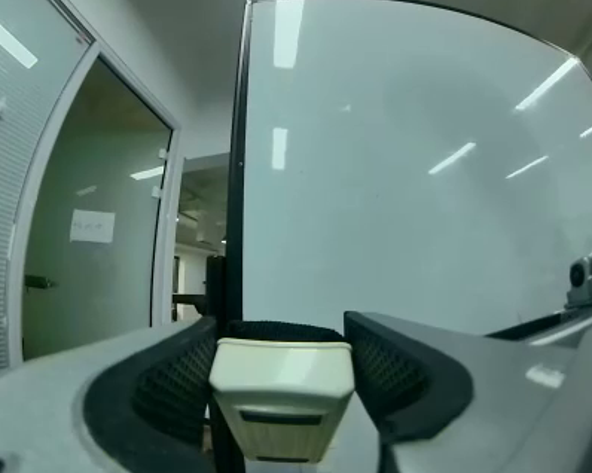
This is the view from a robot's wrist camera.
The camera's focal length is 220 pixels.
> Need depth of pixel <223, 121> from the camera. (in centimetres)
167.6
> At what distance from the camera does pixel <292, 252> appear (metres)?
0.252
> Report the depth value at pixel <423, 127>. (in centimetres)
27.7
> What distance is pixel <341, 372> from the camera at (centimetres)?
7.0
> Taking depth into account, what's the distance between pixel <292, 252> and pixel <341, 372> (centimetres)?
18.5
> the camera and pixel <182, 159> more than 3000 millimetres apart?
No.
